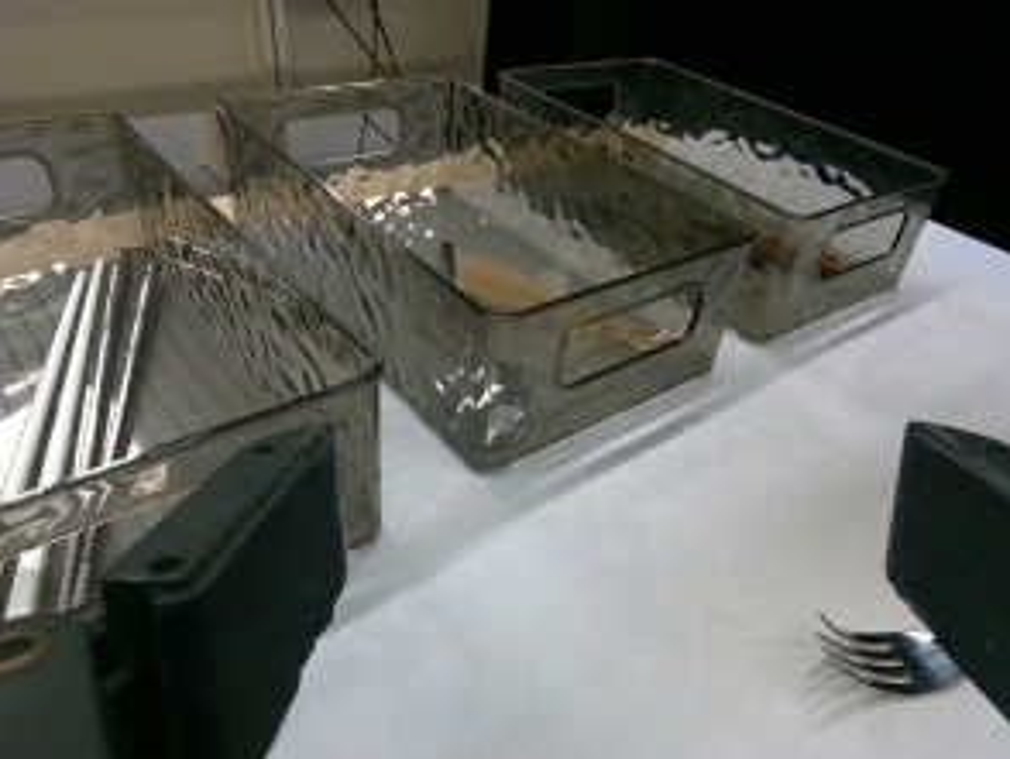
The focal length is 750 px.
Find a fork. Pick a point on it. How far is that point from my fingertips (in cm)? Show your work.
Where the fingertips would meet: at (623, 462), depth ≈ 11.4 cm
Fork: at (894, 661), depth ≈ 25.7 cm
Forward = object depth - fingertip depth = 25.7 - 11.4 = 14.3 cm
Right of the fingertips ≈ 10.6 cm
Down from the fingertips ≈ 7.9 cm
Straight-line distance = sqrt(forward^2 + right^2 + down^2) = sqrt(14.3^2 + 10.6^2 + 7.9^2) = 19.5 cm
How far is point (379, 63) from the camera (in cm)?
113.5
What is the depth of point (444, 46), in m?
1.18
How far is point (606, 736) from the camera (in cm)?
22.6
